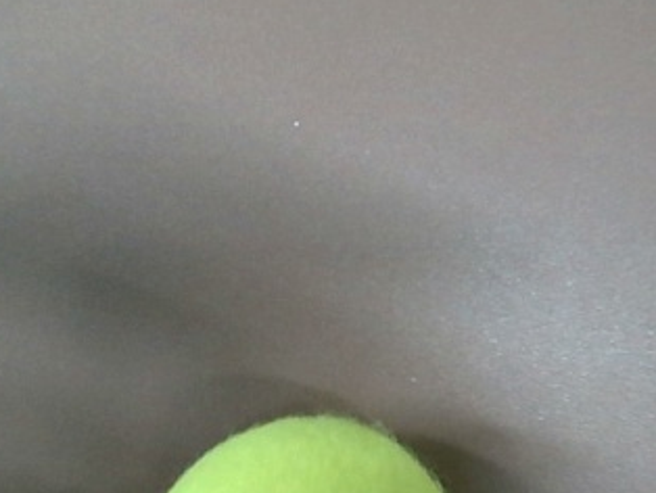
> What's the depth of pixel (x=500, y=408) in this frame?
20.3 centimeters.
> Could you tell me how far apart pixel (x=19, y=420) and pixel (x=412, y=115) really are?
12.5 centimeters.
> Is the gap between the camera and pixel (x=314, y=207) smaller than 40 centimeters?
Yep.
> How far does pixel (x=19, y=420) lie from the point of view of this shot?
21.0 centimeters.
> More than 16 centimeters between the camera and pixel (x=134, y=228)?
Yep.
> Would you say pixel (x=249, y=362) sits under 50 centimeters away from the camera?
Yep.
> How far away does pixel (x=412, y=115) sit from the point where this was shot?
20.8 centimeters.
> From where this photo was taken, how far away is pixel (x=293, y=205)?
20.9 centimeters.
